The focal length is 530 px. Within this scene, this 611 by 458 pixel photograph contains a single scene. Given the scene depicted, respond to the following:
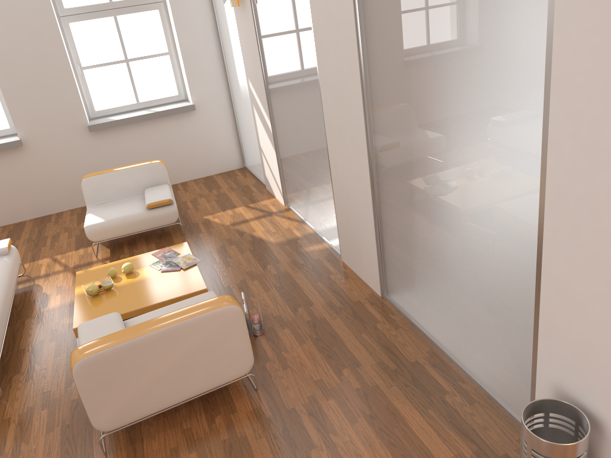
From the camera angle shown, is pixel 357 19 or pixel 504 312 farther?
pixel 357 19

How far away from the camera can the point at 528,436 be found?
2091 millimetres

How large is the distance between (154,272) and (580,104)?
357cm

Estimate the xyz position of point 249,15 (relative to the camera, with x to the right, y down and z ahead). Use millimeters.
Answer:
(-545, -2083, 5167)

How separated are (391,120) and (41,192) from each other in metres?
5.21

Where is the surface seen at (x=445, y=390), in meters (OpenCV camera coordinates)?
(0.78, 0.91, 2.96)

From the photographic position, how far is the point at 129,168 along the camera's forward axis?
5742 mm

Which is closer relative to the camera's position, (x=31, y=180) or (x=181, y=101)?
(x=31, y=180)

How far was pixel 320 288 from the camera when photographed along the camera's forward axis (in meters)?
4.16

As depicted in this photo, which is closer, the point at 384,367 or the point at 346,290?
the point at 384,367

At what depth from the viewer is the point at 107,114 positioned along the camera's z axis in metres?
6.89

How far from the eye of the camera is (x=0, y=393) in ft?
11.3

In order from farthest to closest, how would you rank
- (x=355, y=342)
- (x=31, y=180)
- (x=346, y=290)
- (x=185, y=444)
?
(x=31, y=180)
(x=346, y=290)
(x=355, y=342)
(x=185, y=444)

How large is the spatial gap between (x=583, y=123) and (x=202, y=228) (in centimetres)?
436

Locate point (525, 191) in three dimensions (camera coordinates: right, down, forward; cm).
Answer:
(91, -15, 217)

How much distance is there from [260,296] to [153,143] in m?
3.58

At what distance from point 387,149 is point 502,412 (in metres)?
1.61

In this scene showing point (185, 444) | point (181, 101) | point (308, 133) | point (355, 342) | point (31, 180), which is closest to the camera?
point (185, 444)

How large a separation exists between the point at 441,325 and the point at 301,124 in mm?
2263

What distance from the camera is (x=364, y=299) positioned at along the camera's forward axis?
3.92 meters

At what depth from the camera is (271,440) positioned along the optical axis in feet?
9.21

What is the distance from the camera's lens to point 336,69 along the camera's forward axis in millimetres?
3569

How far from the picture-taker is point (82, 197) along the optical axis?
6822 mm
